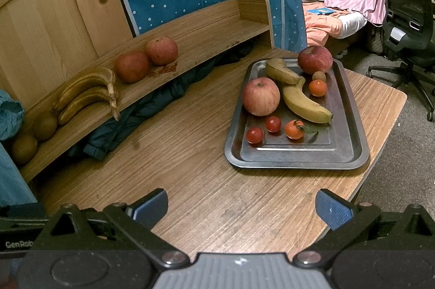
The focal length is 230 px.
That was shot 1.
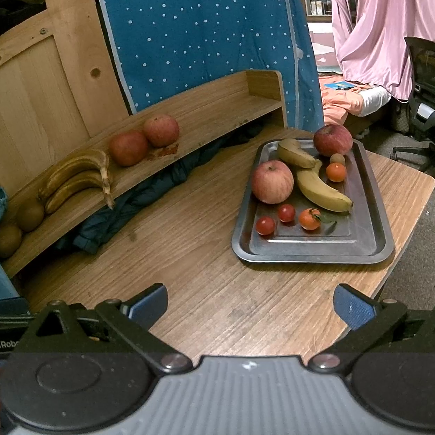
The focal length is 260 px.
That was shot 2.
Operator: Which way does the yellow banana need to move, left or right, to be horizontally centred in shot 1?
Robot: left
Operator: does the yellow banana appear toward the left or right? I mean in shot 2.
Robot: right
